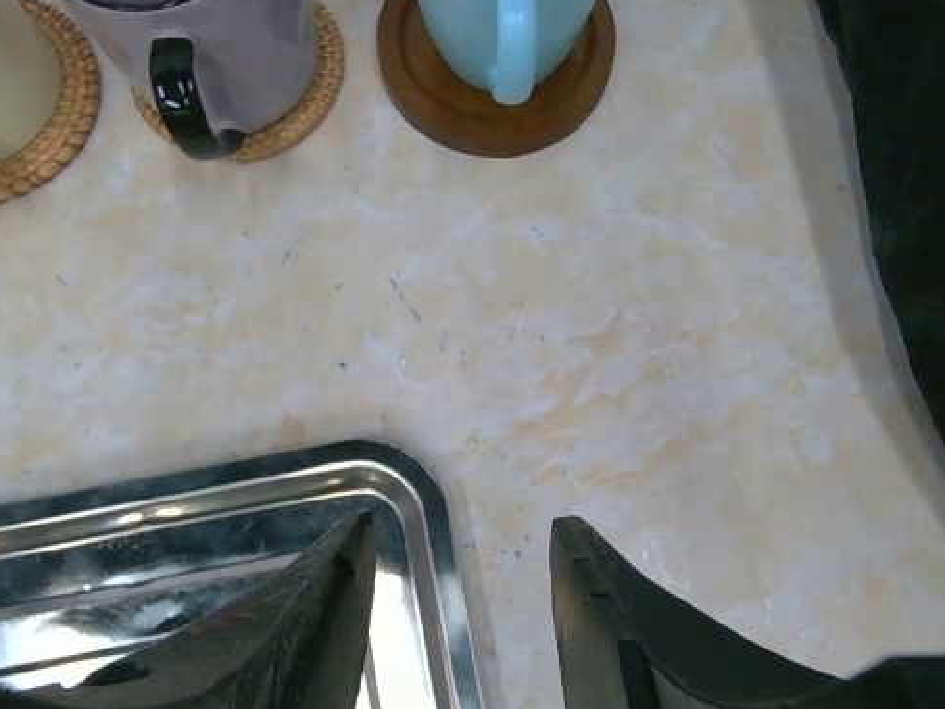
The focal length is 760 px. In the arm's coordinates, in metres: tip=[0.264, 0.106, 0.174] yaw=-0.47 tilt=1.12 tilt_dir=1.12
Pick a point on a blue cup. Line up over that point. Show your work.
Blue cup: pixel (506, 22)
Where the gripper would land: (483, 579)
Offset right in the image: about 0.009 m
Offset up in the image: about 0.167 m
Image right, in the arm's axes = (cos(yaw), sin(yaw)) = (cos(-0.47), sin(-0.47)) = (0.892, -0.453)
Image up, in the arm's axes = (-sin(yaw), cos(yaw)) = (0.453, 0.892)
Move = offset right * image right + offset up * image up = 0.009 * (0.892, -0.453) + 0.167 * (0.453, 0.892) = (0.084, 0.145) m
Target = tip + move = (0.264, 0.106) + (0.084, 0.145) = (0.348, 0.251) m
Distance to move = sqrt(0.084^2 + 0.145^2) = 0.168 m
Lined up already (within 0.02 m)? 0.168 >= 0.02, so no
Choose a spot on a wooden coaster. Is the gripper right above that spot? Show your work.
Wooden coaster: pixel (446, 108)
Where the gripper would land: (483, 579)
Offset right in the image: about -0.017 m
Offset up in the image: about 0.203 m
Image right, in the arm's axes = (cos(yaw), sin(yaw)) = (cos(-0.47), sin(-0.47)) = (0.892, -0.453)
Image up, in the arm's axes = (-sin(yaw), cos(yaw)) = (0.453, 0.892)
Move = offset right * image right + offset up * image up = -0.017 * (0.892, -0.453) + 0.203 * (0.453, 0.892) = (0.077, 0.189) m
Target = tip + move = (0.264, 0.106) + (0.077, 0.189) = (0.341, 0.295) m
Distance to move = sqrt(0.077^2 + 0.189^2) = 0.204 m
Lined up (within 0.02 m)? 0.204 >= 0.02, so no
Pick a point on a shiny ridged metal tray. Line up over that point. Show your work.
Shiny ridged metal tray: pixel (31, 592)
Where the gripper would land: (483, 579)
Offset right in the image: about -0.183 m
Offset up in the image: about -0.007 m
Image right, in the arm's axes = (cos(yaw), sin(yaw)) = (cos(-0.47), sin(-0.47)) = (0.892, -0.453)
Image up, in the arm's axes = (-sin(yaw), cos(yaw)) = (0.453, 0.892)
Move = offset right * image right + offset up * image up = -0.183 * (0.892, -0.453) + (-0.007) * (0.453, 0.892) = (-0.166, 0.077) m
Target = tip + move = (0.264, 0.106) + (-0.166, 0.077) = (0.098, 0.183) m
Distance to move = sqrt((-0.166)^2 + 0.077^2) = 0.183 m
Lined up already (within 0.02 m)? 0.183 >= 0.02, so no
